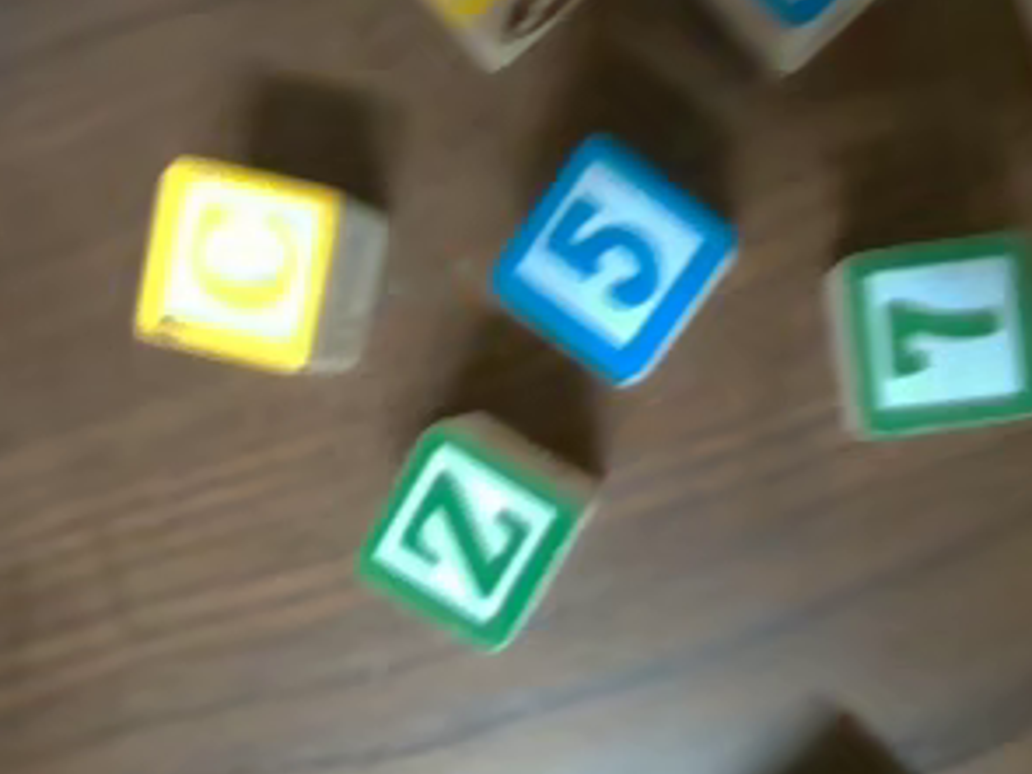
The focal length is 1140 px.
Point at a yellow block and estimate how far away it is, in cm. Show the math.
Pixel: (243, 218)
Opposite edges: (218, 356), (256, 174)
Apparent size = sqrt((256 - 218)^2 + (356 - 174)^2) = 186 px
Real size: about 3.1 cm
Depth = focal length * real size / apparent size = 1140 * 3.1 / 186 = 19.0 cm
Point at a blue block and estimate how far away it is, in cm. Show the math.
Pixel: (617, 260)
Opposite edges: (554, 341), (671, 183)
Apparent size = sqrt((671 - 554)^2 + (341 - 183)^2) = 197 px
Real size: about 3.2 cm
Depth = focal length * real size / apparent size = 1140 * 3.2 / 197 = 18.5 cm
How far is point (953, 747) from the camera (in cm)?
22.3
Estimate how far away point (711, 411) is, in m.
0.220
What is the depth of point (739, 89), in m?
0.214
